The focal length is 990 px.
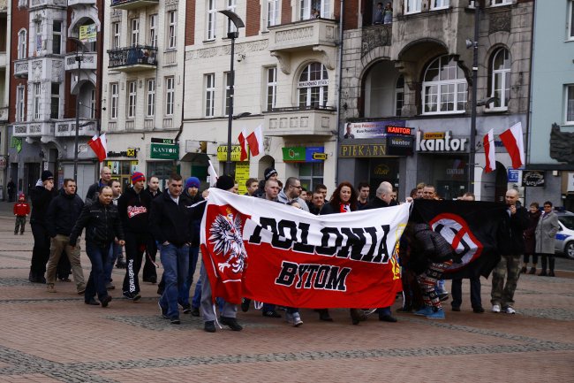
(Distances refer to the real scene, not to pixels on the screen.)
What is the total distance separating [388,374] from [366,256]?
443 cm

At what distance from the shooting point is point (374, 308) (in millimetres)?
14508

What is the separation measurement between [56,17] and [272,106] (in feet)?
70.5

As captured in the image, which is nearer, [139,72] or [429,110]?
[429,110]

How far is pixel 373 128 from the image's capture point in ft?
130

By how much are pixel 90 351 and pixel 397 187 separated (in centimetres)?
2894

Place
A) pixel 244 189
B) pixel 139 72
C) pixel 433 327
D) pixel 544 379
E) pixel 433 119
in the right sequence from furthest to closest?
pixel 139 72 > pixel 244 189 > pixel 433 119 > pixel 433 327 > pixel 544 379

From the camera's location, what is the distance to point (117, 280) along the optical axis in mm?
18891

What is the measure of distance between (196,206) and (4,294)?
163 inches

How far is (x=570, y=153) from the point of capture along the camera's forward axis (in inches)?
1298

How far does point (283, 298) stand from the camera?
44.9 ft

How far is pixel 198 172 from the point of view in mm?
50031

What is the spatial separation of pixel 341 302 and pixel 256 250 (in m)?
1.54

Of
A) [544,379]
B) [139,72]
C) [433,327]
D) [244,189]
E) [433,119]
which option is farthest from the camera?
[139,72]

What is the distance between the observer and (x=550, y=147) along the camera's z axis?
1315 inches

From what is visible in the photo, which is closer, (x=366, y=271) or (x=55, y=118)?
(x=366, y=271)

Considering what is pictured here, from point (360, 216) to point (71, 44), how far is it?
4884cm

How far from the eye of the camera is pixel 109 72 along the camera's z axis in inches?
2184

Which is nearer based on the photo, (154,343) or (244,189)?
(154,343)

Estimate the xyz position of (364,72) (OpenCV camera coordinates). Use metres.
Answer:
(3.14, -4.81, 40.31)

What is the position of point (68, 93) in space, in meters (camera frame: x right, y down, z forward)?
(-13.23, -5.93, 60.00)

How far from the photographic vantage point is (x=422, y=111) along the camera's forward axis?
38.2m

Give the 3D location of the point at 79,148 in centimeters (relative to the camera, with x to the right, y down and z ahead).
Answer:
(-1212, -253, 5800)
